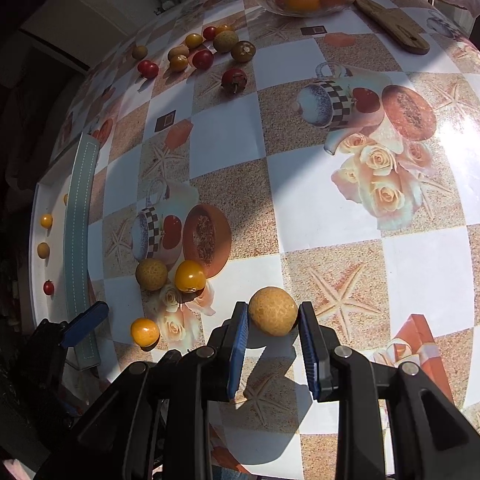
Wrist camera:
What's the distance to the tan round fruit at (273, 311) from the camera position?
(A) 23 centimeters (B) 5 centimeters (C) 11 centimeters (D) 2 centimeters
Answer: C
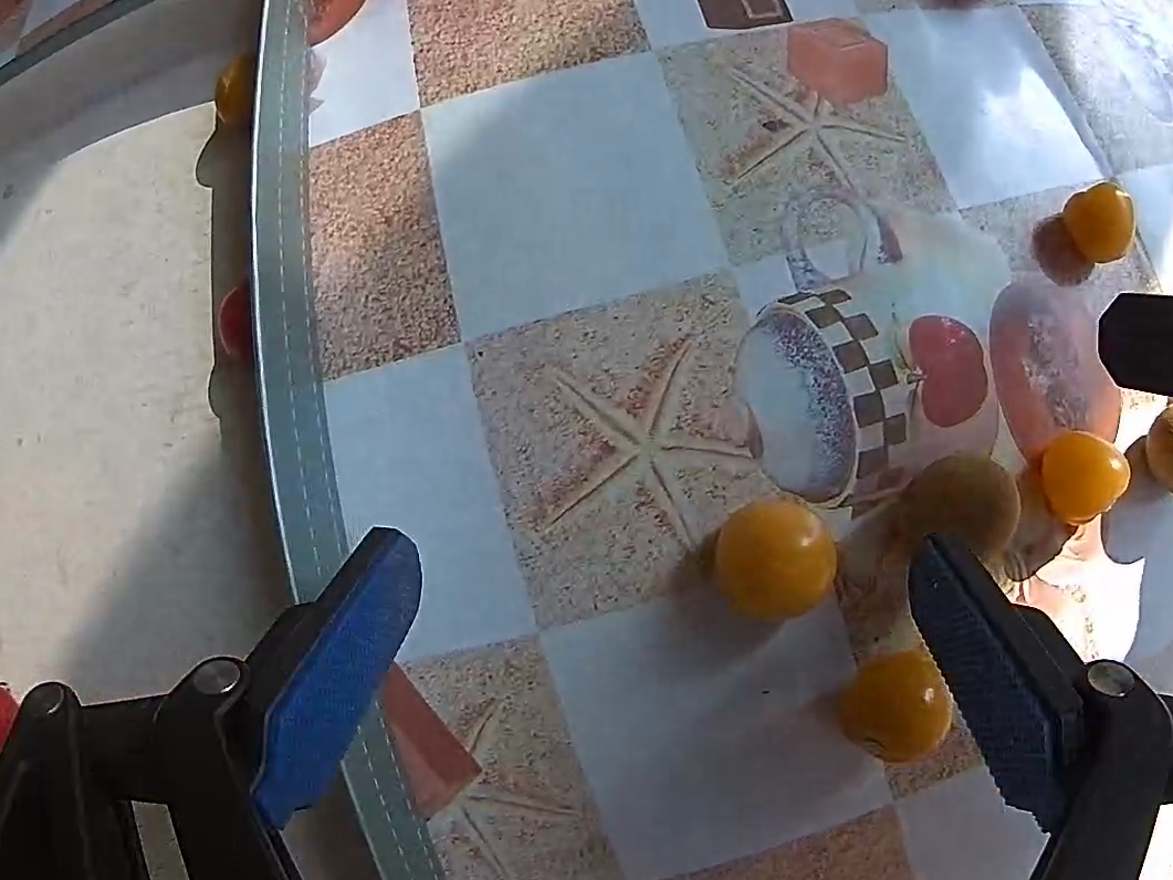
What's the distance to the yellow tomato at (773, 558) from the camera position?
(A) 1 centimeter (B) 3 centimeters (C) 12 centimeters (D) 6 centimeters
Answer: C
